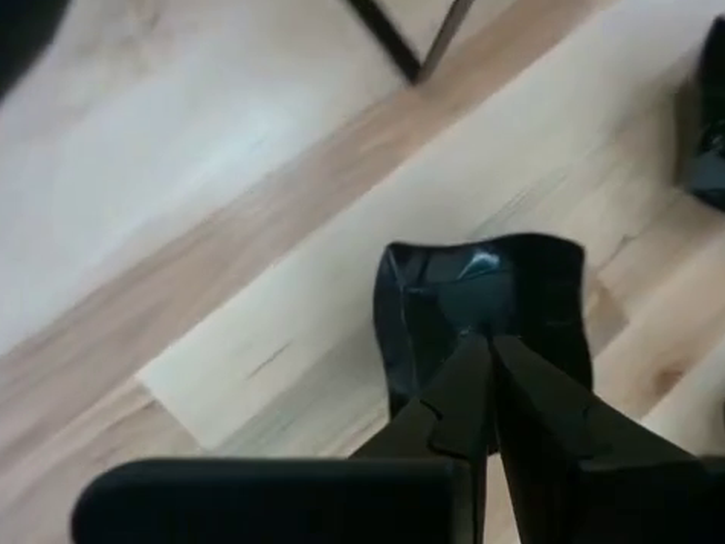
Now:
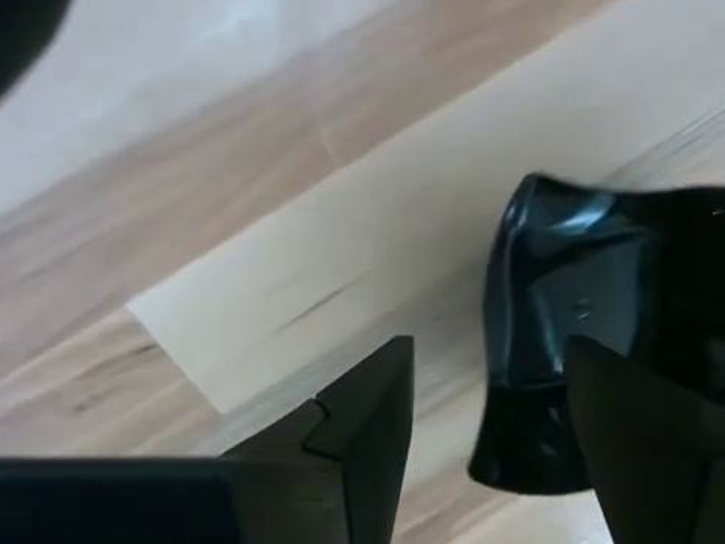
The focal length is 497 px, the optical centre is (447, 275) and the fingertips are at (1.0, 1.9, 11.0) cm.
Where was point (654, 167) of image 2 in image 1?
[495, 229]
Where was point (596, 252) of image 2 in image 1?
[457, 290]
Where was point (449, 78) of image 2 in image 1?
[344, 193]
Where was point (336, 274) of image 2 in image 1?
[282, 333]
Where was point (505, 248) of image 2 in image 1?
[398, 296]
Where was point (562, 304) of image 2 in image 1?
[444, 328]
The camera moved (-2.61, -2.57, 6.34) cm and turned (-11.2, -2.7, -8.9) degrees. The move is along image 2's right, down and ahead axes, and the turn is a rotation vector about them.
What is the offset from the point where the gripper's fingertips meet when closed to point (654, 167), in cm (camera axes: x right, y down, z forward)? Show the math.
Same point in image 1: (495, 229)
Lens distortion: small
Corrected for the turn = (495, 229) rotated by (11.2, 2.7, 8.9) degrees = (536, 138)
Shift in x = 536 - 654 = -118 px
Pixels from centre = 536 - 447 = 89 px
Depth = (focal length × move right - pixels from centre × move ahead) / shift = (497 × (-2.61) - 89 × 6.34) / (-118) = (-1297.17 - 564.26) / (-118) = -1861.43 / (-118) = 15.8 cm
Right of the camera = (x - centre x) × depth / focal length = (654 - 447) × 15.8 / 497 = 6.6 cm
Down from the camera = (y - centre y) × depth / focal length = (167 - 275) × 15.8 / 497 = -3.4 cm
Offset = (right, down, depth) - fingertips = (6.6, -3.4, 15.8) - (1.0, 1.9, 11.0) = (5.6, -5.3, 4.8) cm
Would closing now pinch that exact spot? no
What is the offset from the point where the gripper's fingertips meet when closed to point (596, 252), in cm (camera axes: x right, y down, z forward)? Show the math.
Same point in image 1: (457, 290)
Lens distortion: small
Corrected for the turn = (457, 290) rotated by (11.2, 2.7, 8.9) degrees = (486, 196)
Shift in x = 486 - 596 = -110 px
Pixels from centre = 486 - 447 = 39 px
Depth = (focal length × move right - pixels from centre × move ahead) / shift = (497 × (-2.61) - 39 × 6.34) / (-110) = (-1297.17 - 247.26) / (-110) = -1544.43 / (-110) = 14.0 cm
Right of the camera = (x - centre x) × depth / focal length = (596 - 447) × 14.0 / 497 = 4.2 cm
Down from the camera = (y - centre y) × depth / focal length = (252 - 275) × 14.0 / 497 = -0.6 cm
Offset = (right, down, depth) - fingertips = (4.2, -0.6, 14.0) - (1.0, 1.9, 11.0) = (3.2, -2.5, 3.0) cm
Would closing now pinch that exact spot? no
